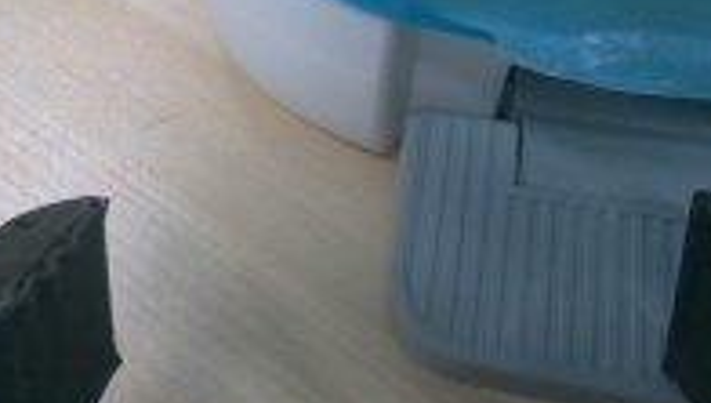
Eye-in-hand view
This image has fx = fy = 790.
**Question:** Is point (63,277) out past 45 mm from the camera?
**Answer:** Yes

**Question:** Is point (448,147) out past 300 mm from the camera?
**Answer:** No

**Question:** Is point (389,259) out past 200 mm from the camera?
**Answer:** No

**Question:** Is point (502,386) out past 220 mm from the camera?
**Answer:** No

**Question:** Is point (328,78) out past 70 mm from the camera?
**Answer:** Yes

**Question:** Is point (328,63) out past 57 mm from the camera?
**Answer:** Yes

